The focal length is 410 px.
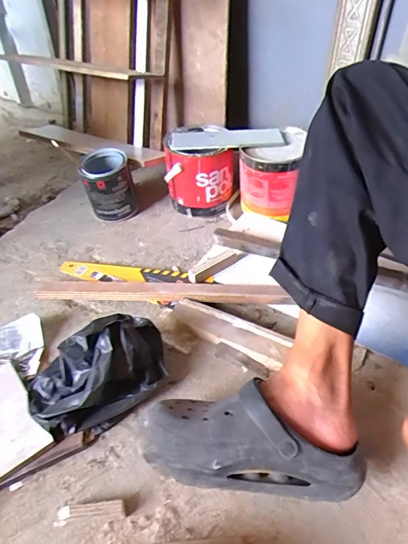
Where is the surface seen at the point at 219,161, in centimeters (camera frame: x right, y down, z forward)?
(3.3, -23.9, 88.0)

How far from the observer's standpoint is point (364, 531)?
486mm

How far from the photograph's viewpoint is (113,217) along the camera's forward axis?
93.4 cm

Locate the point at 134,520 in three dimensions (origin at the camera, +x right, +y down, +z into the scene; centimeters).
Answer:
(-8.4, 30.1, 49.4)

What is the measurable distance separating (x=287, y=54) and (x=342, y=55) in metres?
0.231

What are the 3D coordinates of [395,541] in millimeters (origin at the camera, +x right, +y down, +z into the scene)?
(222, 312, 473)

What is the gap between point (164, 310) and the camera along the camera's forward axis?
2.424ft

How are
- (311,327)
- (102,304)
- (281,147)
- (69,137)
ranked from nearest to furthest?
(311,327)
(102,304)
(281,147)
(69,137)

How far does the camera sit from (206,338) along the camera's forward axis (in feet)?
2.259

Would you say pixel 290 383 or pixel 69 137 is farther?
pixel 69 137

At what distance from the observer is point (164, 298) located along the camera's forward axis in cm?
74.0

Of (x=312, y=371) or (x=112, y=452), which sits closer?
(x=312, y=371)

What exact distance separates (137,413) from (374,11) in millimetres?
838

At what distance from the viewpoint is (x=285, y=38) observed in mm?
1010

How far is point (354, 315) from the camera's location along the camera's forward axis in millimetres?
513

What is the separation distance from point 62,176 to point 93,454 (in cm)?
85.6

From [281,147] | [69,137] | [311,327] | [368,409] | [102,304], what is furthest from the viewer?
[69,137]

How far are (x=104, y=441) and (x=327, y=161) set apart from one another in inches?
19.02

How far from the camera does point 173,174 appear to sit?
35.41 inches

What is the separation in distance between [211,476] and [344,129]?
1.455 feet

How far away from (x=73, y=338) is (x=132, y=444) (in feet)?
0.555

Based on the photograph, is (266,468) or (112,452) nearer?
(266,468)

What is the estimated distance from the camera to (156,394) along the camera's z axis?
0.603 metres
